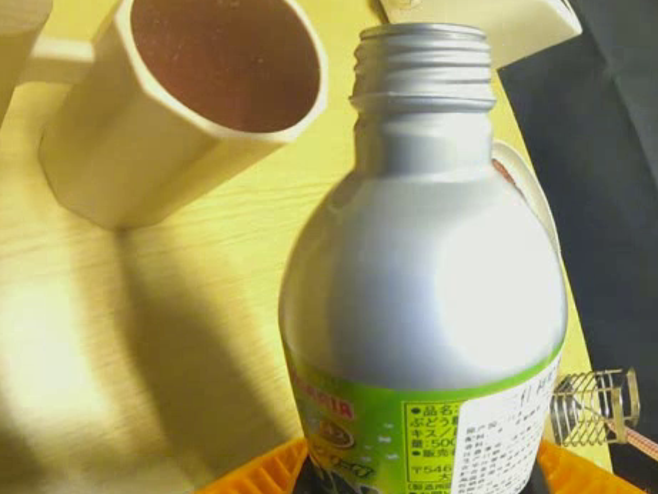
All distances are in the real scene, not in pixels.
Straight-line distance, the spot at <593, 19> to the spot at <393, 426>: 78.8 centimetres.
The camera is separated from the spot at <571, 244> by 67.0 centimetres.
Seen from the camera, the spot at <113, 300> lies at a depth of 21.6 centimetres.
The depth at the spot at <119, 69> is 12.1 centimetres.
The photo places the spot at <231, 226> at a depth of 27.3 centimetres.
The z-distance from the camera to the spot at <393, 426> is 8.3 centimetres.
The spot at <209, 277> is at a depth of 25.4 centimetres.
A straight line from the spot at <231, 226> to the spot at <119, 69> would be 15.9 centimetres long.
